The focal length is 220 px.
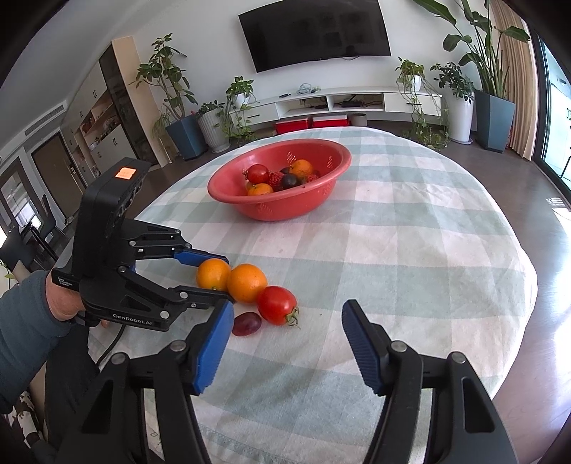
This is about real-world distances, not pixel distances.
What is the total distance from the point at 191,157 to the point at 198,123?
1.649ft

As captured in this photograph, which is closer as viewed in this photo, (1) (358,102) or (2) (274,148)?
(2) (274,148)

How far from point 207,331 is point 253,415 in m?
0.094

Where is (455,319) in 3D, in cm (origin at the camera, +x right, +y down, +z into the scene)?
(14.1, 6.0, 13.5)

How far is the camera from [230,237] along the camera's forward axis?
28.2 cm

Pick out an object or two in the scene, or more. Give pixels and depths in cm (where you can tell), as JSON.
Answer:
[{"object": "dark red grape", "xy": [246, 323], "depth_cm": 17.0}, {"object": "red tomato", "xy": [277, 304], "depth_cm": 16.6}, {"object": "TV", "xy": [314, 32]}, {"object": "red colander bowl", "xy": [331, 167]}]

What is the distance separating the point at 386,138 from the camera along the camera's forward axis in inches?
16.33

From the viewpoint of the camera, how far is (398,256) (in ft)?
0.643

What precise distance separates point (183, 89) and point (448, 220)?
2.898 m

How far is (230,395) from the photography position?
0.137 m

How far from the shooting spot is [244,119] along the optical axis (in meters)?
1.896

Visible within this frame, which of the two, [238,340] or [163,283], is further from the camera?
[163,283]

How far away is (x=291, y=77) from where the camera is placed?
172.5 centimetres

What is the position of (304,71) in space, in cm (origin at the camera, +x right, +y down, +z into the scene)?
(18.6, -174.6, 165.1)

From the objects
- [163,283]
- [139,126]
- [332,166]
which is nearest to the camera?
[163,283]

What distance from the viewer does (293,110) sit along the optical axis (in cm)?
193.3

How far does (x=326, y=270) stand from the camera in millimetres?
209

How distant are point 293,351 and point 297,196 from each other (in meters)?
0.152
